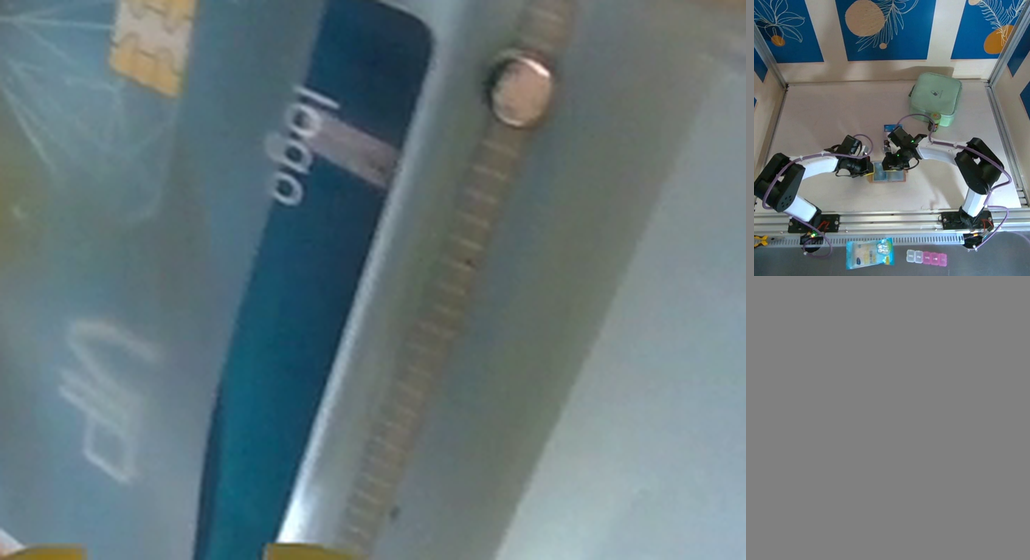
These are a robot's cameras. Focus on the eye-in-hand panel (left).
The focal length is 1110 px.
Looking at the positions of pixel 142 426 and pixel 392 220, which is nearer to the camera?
pixel 392 220

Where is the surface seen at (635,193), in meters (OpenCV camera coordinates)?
(0.020, -0.007, 0.091)

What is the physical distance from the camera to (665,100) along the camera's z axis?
0.09 meters

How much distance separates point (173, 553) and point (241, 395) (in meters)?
0.03

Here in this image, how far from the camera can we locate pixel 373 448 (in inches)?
4.32

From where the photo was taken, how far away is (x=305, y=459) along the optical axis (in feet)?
0.38

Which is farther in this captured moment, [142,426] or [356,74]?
[142,426]

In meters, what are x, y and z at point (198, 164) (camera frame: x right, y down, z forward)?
(-0.017, -0.011, 0.109)

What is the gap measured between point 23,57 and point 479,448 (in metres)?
0.06

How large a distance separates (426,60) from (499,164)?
0.035 ft

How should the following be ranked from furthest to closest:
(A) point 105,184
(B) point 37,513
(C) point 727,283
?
1. (B) point 37,513
2. (A) point 105,184
3. (C) point 727,283

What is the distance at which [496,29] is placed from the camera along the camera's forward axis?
0.09 m

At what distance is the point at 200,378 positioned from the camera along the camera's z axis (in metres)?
0.12

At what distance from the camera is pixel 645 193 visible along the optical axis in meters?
0.09

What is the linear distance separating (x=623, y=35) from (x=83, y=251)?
62mm

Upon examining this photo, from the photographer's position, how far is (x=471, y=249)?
0.10m

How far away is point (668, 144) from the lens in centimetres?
8.9

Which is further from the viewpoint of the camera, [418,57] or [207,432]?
[207,432]

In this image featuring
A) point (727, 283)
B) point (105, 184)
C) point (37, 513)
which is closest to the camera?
point (727, 283)

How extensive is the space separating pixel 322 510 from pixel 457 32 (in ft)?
0.17

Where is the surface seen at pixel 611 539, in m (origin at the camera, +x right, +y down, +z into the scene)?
(0.021, 0.023, 0.105)

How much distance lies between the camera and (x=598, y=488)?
10.4 cm

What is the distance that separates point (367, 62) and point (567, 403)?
0.03 meters
